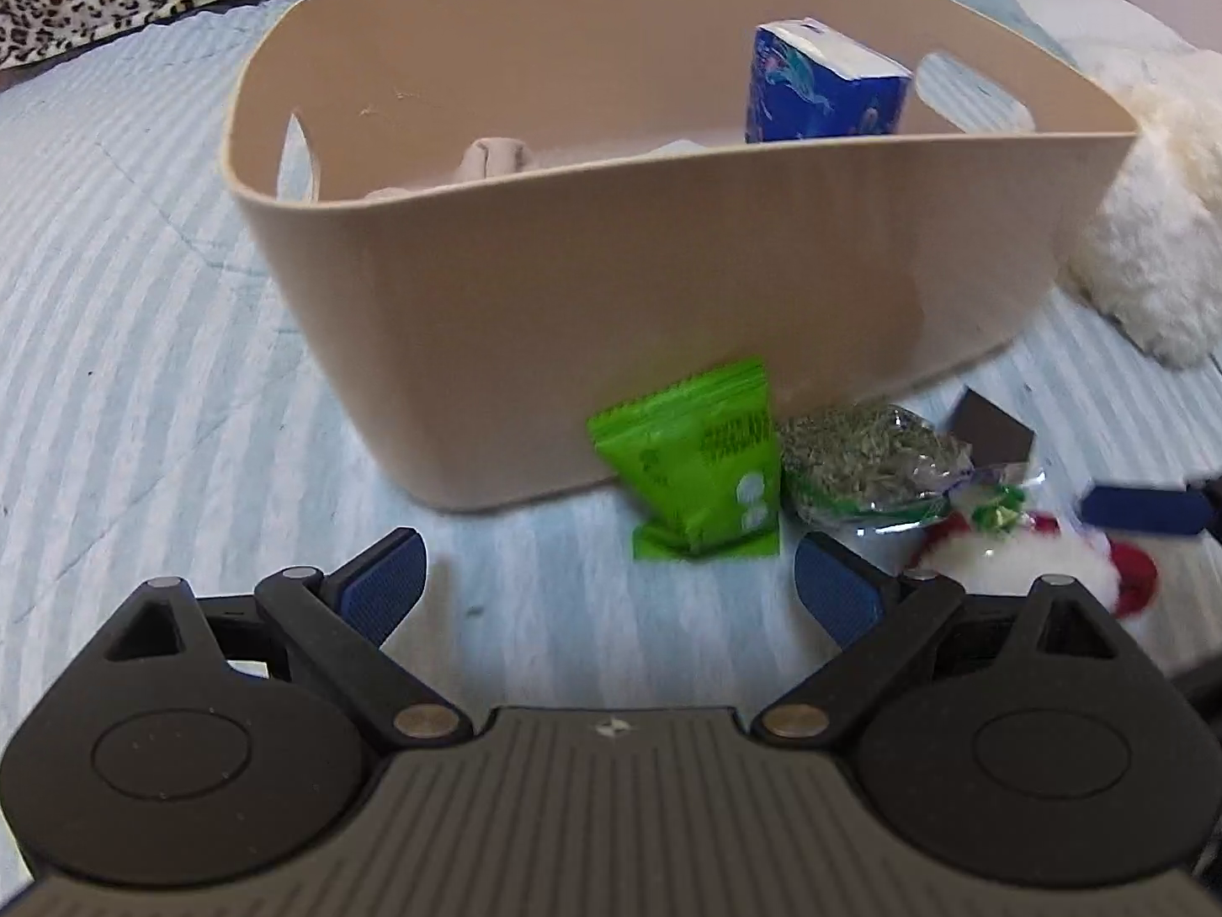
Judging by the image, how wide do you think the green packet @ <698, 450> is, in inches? Just about 1.6 inches.
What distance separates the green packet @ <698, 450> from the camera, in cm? 15.2 centimetres.
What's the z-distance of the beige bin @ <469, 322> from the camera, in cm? I'd estimate 11.8 centimetres.
